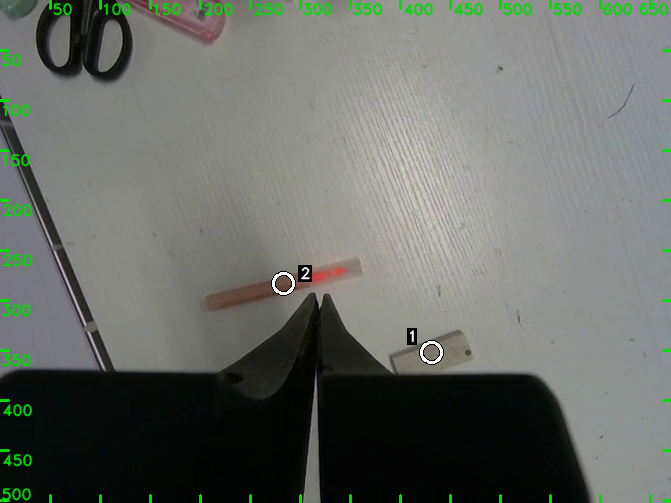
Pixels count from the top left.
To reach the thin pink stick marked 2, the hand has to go left.
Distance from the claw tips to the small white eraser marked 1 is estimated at 16.8 cm.
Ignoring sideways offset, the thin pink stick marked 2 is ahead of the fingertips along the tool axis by 9.0 cm.
